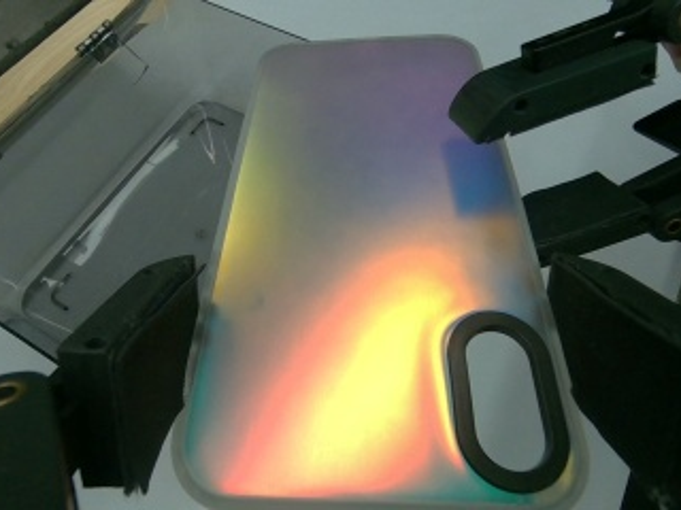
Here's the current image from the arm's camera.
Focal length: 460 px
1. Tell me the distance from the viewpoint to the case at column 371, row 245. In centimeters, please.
Its depth is about 9.3 centimeters.
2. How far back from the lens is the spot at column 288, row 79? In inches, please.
The camera is 5.3 inches from the spot at column 288, row 79.
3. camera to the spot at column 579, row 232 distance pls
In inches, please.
Estimated at 4.8 inches.
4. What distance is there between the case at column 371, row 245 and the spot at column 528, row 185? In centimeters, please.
30.4 centimeters or so.
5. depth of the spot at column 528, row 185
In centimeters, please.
Somewhere near 35.9 centimeters.
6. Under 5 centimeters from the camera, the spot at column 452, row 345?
no
